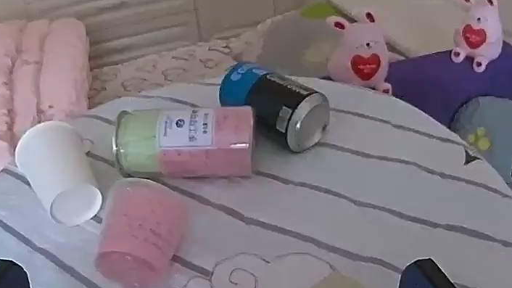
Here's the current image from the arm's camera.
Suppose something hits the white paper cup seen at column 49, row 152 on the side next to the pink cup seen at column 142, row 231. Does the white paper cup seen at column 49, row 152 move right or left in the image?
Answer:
left
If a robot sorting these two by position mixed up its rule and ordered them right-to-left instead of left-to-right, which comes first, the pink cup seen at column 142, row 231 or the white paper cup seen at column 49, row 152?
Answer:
the pink cup
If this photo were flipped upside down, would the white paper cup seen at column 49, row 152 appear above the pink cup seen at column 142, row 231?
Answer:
no
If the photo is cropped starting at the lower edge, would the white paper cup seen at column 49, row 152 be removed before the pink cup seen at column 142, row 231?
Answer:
no
